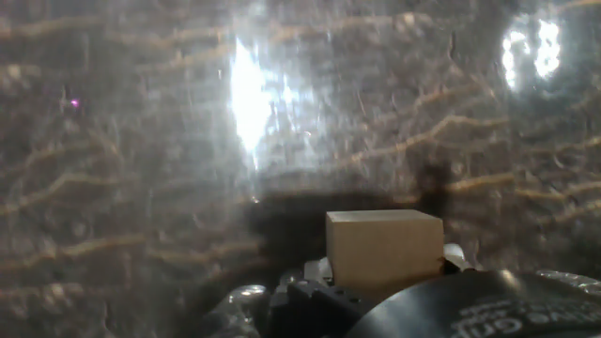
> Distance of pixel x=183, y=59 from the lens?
Approximately 277 mm
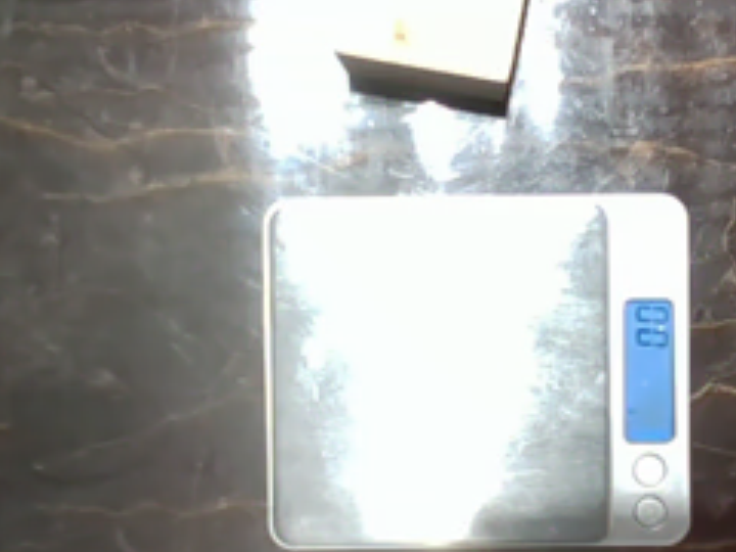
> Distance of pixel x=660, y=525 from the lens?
Approximately 414 mm
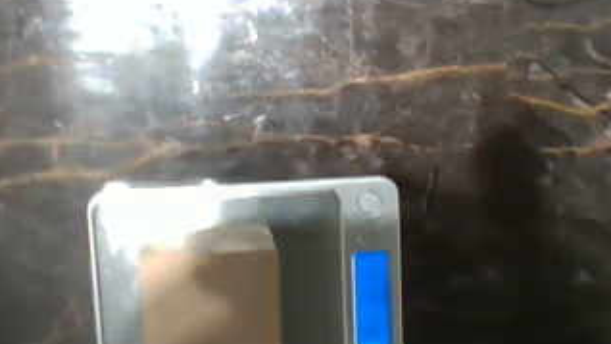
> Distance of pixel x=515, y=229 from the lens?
Approximately 376 mm
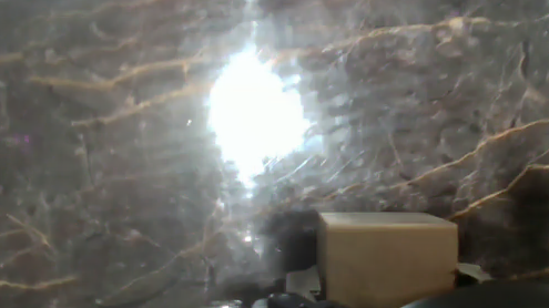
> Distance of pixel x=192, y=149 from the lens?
Approximately 233 mm
